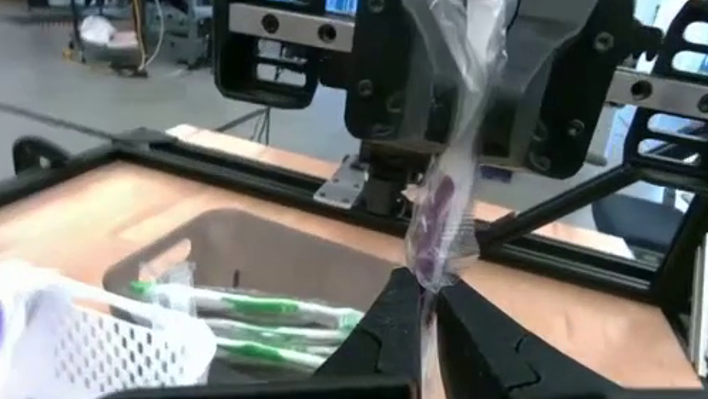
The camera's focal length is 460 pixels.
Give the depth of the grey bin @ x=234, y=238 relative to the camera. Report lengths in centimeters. around 41.1 cm
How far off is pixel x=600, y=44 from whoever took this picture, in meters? around 0.126 m
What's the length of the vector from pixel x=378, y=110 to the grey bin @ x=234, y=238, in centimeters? around 29.6 cm
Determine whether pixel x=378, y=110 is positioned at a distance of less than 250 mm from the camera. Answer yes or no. yes
